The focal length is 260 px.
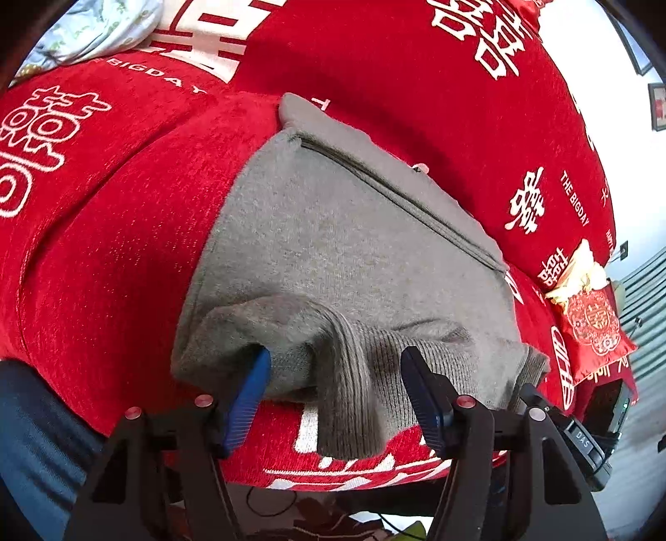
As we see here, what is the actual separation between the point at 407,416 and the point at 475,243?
28.8 centimetres

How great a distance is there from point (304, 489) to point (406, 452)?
0.290 feet

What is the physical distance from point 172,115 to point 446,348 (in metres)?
0.332

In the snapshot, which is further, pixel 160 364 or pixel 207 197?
pixel 207 197

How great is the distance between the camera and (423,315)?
202mm

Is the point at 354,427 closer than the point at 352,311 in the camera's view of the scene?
Yes

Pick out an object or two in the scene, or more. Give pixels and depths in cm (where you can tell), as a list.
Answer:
- small red cushion [591, 324]
- grey knitted garment [333, 249]: 18.0 cm
- red sofa seat [116, 233]

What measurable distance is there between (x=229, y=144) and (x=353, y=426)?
0.227 metres

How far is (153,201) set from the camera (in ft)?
0.419

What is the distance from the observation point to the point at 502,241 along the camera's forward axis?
603mm

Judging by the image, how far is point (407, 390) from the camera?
100 millimetres

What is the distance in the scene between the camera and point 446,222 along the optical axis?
0.291 m

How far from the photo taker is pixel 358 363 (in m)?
0.107

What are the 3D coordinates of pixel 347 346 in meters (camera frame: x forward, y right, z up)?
(0.108, 0.005, -0.027)

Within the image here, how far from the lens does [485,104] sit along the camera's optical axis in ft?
1.178

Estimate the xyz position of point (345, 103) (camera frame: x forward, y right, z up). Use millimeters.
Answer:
(382, 18, 328)

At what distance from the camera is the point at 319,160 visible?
0.722 ft

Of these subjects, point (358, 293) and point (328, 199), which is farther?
point (328, 199)
